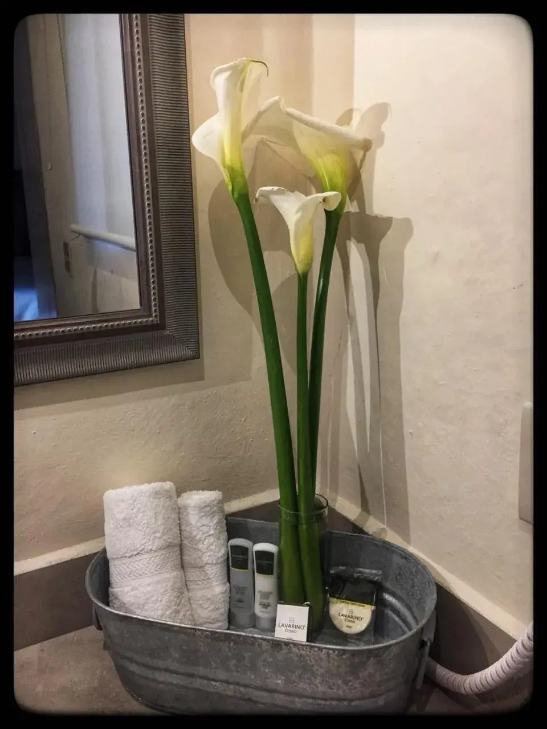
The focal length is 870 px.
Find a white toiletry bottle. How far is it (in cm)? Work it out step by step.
Position in the image: (265, 585)
Edges: (265, 541), (265, 630)
Span in the image = 630 - 541 = 89 px
True span ≈ 11.7 cm
Distance from the camera = focal length * true span / span in the image = 870 * 11.7 / 89 = 114.4 cm
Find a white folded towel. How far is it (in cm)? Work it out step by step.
Position in the image: (145, 552)
Edges: (133, 487), (159, 619)
Span in the image = sqrt((159 - 133)^2 + (619 - 487)^2) = 135 px
True span ≈ 17.5 cm
Distance from the camera = focal length * true span / span in the image = 870 * 17.5 / 135 = 112.8 cm
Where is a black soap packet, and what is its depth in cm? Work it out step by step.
Position in the image: (354, 602)
Edges: (353, 567), (354, 642)
Span in the image = sqrt((354 - 353)^2 + (642 - 567)^2) = 75 px
True span ≈ 9.9 cm
Distance from the camera = focal length * true span / span in the image = 870 * 9.9 / 75 = 114.8 cm
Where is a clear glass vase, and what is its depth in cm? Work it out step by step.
Position in the image: (322, 536)
Edges: (315, 494), (315, 631)
Span in the image = 631 - 494 = 137 px
True span ≈ 18.0 cm
Distance from the camera = focal length * true span / span in the image = 870 * 18.0 / 137 = 114.3 cm
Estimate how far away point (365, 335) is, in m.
1.218
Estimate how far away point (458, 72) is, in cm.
100.9
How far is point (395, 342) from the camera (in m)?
1.160
